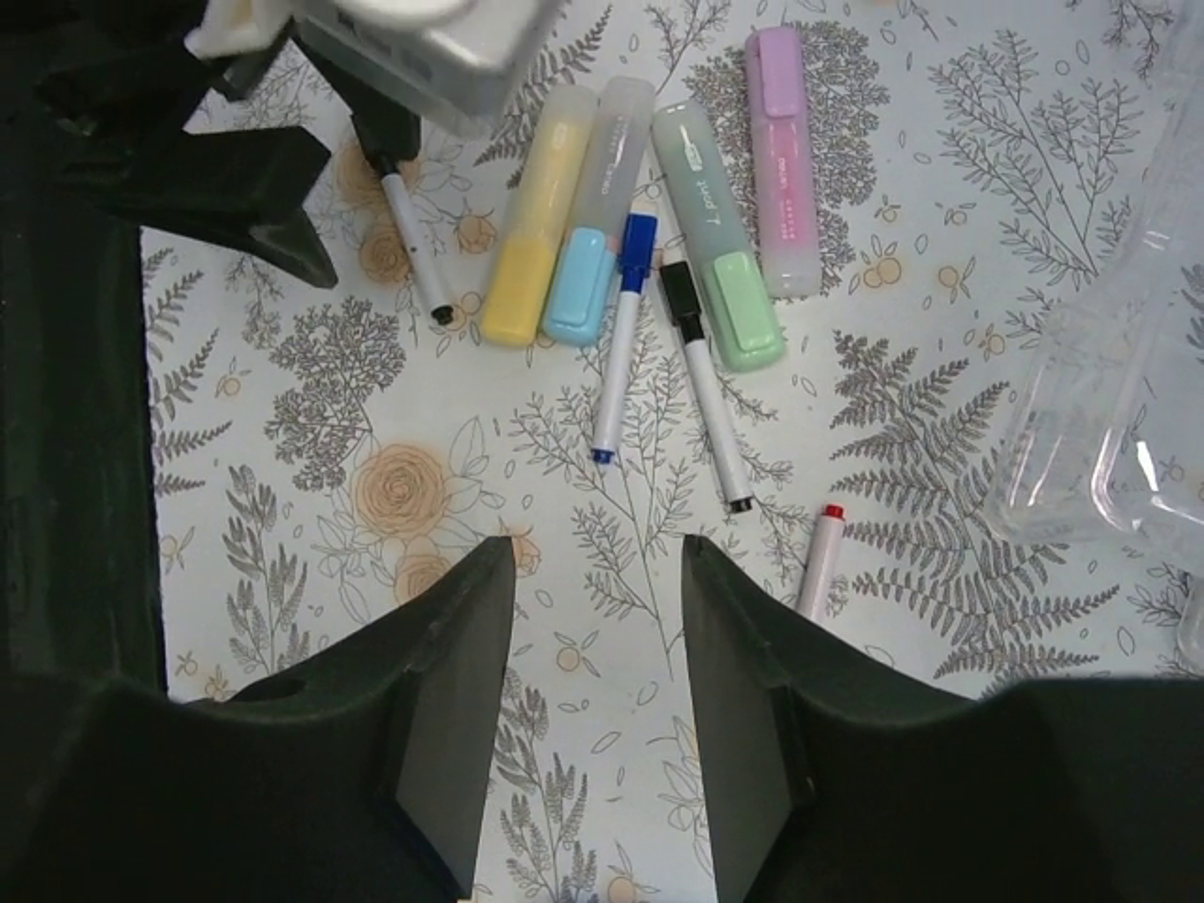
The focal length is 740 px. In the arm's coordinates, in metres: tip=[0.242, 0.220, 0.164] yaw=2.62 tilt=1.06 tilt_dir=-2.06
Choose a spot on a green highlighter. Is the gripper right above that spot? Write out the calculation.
Green highlighter: at (742, 315)
Spot straight below the gripper: (623, 577)
Offset right in the picture ≈ 0.048 m
Offset up in the picture ≈ 0.101 m
Picture right, in the arm's axes = (cos(yaw), sin(yaw)) = (cos(2.62), sin(2.62)) = (-0.867, 0.498)
Picture up, in the arm's axes = (-sin(yaw), cos(yaw)) = (-0.498, -0.867)
Move = offset right * picture right + offset up * picture up = 0.048 * (-0.867, 0.498) + 0.101 * (-0.498, -0.867) = (-0.092, -0.064) m
Target = tip + move = (0.242, 0.220) + (-0.092, -0.064) = (0.150, 0.156) m
Length of the move = sqrt((-0.092)^2 + (-0.064)^2) = 0.112 m
Lined up (within 0.02 m)? 0.112 >= 0.02, so no
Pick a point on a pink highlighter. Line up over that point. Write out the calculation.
Pink highlighter: at (792, 268)
Spot straight below the gripper: (623, 577)
Offset right in the picture ≈ 0.069 m
Offset up in the picture ≈ 0.123 m
Picture right, in the arm's axes = (cos(yaw), sin(yaw)) = (cos(2.62), sin(2.62)) = (-0.867, 0.498)
Picture up, in the arm's axes = (-sin(yaw), cos(yaw)) = (-0.498, -0.867)
Move = offset right * picture right + offset up * picture up = 0.069 * (-0.867, 0.498) + 0.123 * (-0.498, -0.867) = (-0.121, -0.072) m
Target = tip + move = (0.242, 0.220) + (-0.121, -0.072) = (0.121, 0.148) m
Length of the move = sqrt((-0.121)^2 + (-0.072)^2) = 0.141 m
Lined up before moving (within 0.02 m)? 0.141 >= 0.02, so no
